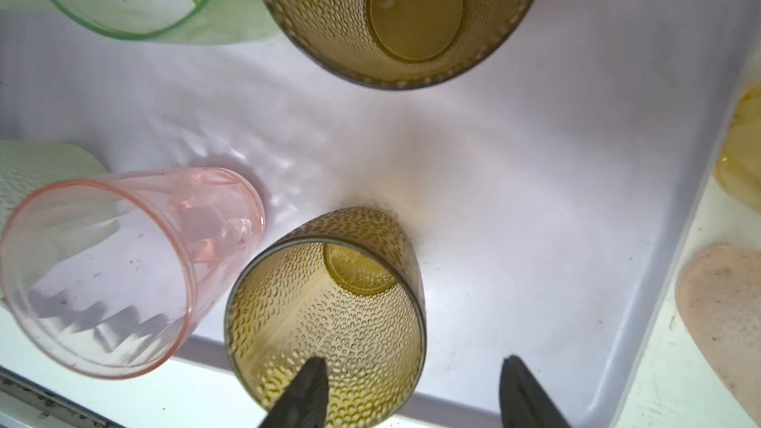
If the dimpled dark brown tumbler were slid right in the camera's view with the gripper held still, would the two get closer? -> yes
If I tell the robot to shift its gripper leftward in the camera frame, will that help it reach the dimpled dark brown tumbler? -> yes
